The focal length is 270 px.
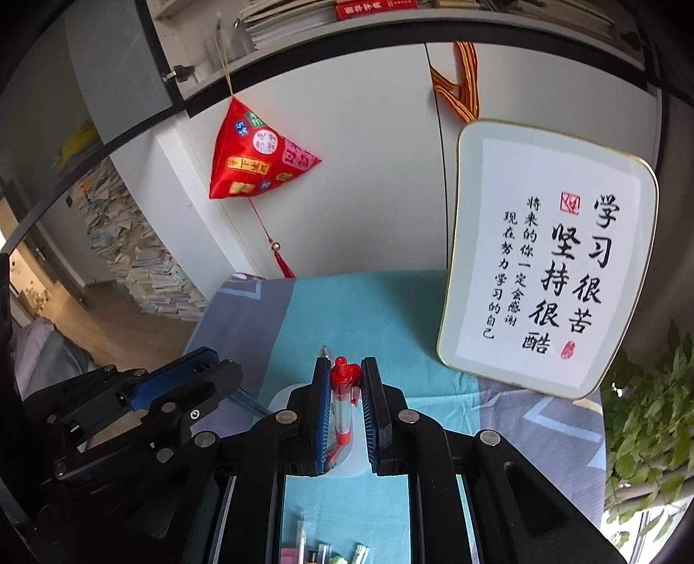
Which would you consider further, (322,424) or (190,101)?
(190,101)

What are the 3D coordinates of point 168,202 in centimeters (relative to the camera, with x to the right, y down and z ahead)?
(-44.4, -23.6, 53.4)

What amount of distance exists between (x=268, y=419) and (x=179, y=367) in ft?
0.25

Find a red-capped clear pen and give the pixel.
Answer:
(342, 404)

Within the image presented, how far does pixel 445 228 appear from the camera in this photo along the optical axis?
526 millimetres

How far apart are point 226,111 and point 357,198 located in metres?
0.33

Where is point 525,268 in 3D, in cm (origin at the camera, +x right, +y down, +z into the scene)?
(15.1, -2.4, 18.6)

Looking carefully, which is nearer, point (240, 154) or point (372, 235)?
point (240, 154)

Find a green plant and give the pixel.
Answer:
[642, 417]

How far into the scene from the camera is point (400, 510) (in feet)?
0.60

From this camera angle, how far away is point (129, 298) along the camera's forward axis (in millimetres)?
1437

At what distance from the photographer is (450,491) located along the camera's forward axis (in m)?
0.05

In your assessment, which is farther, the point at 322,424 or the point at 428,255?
the point at 428,255

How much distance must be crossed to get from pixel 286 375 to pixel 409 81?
18.62 inches

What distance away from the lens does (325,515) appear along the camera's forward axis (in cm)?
19.4

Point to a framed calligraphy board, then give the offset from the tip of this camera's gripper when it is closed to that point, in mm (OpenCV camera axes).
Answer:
(547,278), offset (168, -52, 48)

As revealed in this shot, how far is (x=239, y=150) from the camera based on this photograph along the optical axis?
35.8 centimetres

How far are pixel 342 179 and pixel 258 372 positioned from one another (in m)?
0.38

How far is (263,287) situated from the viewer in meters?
0.43

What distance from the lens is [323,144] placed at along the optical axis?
0.44 meters
